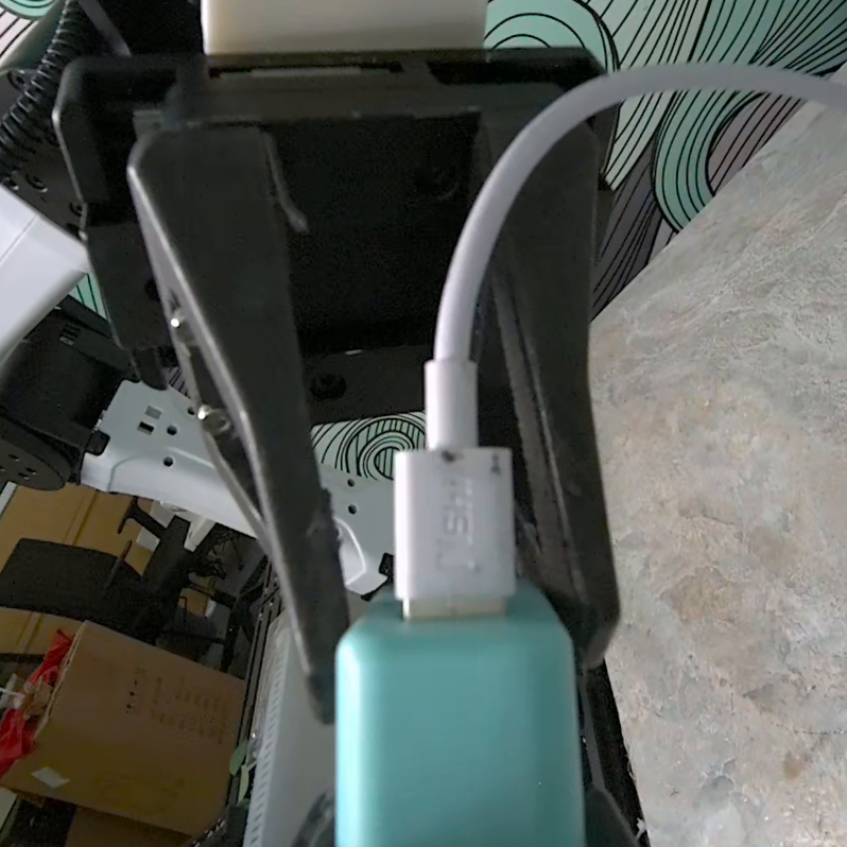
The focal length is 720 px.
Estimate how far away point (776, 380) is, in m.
0.49
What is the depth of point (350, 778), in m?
0.07
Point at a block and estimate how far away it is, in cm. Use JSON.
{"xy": [450, 787], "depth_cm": 7.2}
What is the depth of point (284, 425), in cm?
9.4
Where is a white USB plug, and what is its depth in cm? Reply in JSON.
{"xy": [450, 520], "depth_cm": 8.2}
